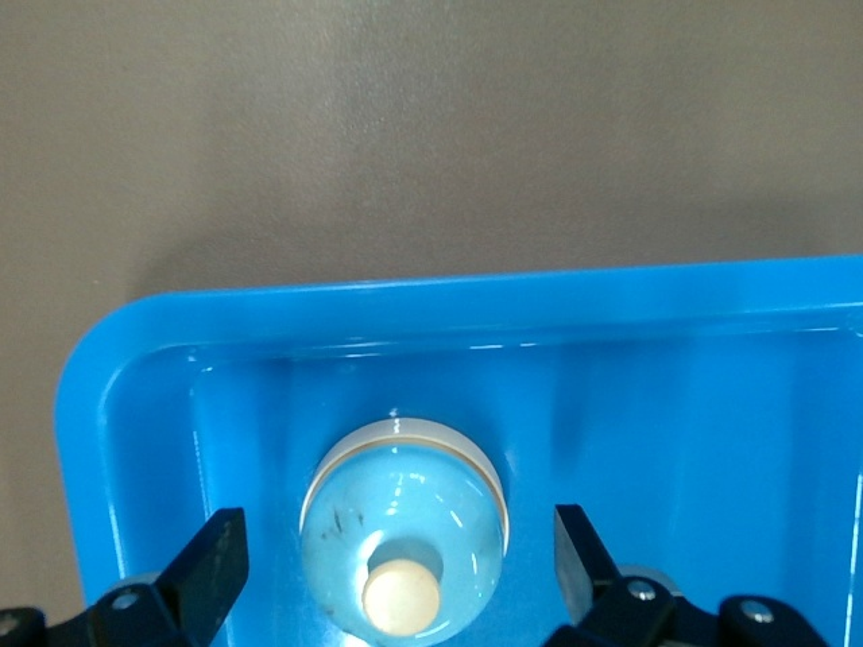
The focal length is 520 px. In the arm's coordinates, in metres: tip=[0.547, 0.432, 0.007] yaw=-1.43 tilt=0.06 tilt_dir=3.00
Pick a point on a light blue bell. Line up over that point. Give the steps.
Light blue bell: pixel (403, 519)
Going straight down, the gripper lands at: (400, 515)
Error right in the image ≈ 0.003 m
Error up in the image ≈ 0.015 m
Image right, in the arm's axes = (cos(yaw), sin(yaw)) = (cos(-1.43), sin(-1.43)) = (0.140, -0.990)
Image up, in the arm's axes = (-sin(yaw), cos(yaw)) = (0.990, 0.140)
Move = error right · image right + error up · image up = 0.003 · (0.140, -0.990) + 0.015 · (0.990, 0.140) = (0.015, -0.001) m
Target = tip + move = (0.547, 0.432) + (0.015, -0.001) = (0.562, 0.431) m
Distance to move = √(0.015² + (-0.001)²) = 0.015 m
Lined up before the move (within 0.02 m)? 0.015 < 0.02, so yes
